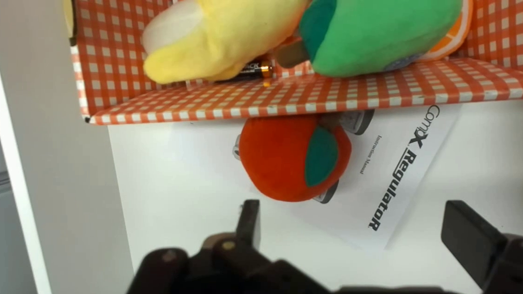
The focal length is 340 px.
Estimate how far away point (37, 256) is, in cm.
26.5
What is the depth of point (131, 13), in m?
0.235
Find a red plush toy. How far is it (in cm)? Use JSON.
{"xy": [283, 157], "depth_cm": 21.8}
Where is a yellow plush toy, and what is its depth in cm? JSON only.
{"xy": [227, 32], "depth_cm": 21.5}
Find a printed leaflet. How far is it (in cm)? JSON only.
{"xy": [389, 186], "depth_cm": 28.1}
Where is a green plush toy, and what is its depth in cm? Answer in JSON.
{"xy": [385, 37], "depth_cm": 16.3}
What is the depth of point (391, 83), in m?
0.192
